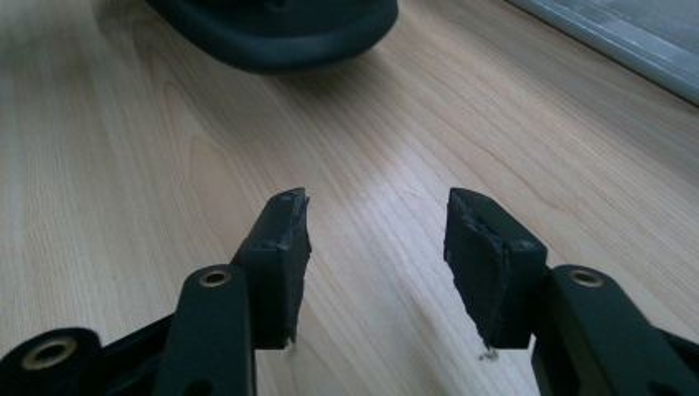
[request] What's the distance to the table seen at (124,124) from the camera position? Report lengths in cm. No need to be exact.
[reply] 22
[request] Which has more distance from the camera: pixel (551,332) or pixel (319,94)?
[reply] pixel (319,94)
[request] Can you tell how far pixel (168,93) is from the camera? Report lengths in cm. No need to be exact.
[reply] 23
[request] Distance from pixel (442,180) to the table seen at (124,124)? Report lengths in cm. No need to be exact.
[reply] 20
[request] Which is further into the scene, pixel (145,157) or pixel (442,180)?
[reply] pixel (145,157)
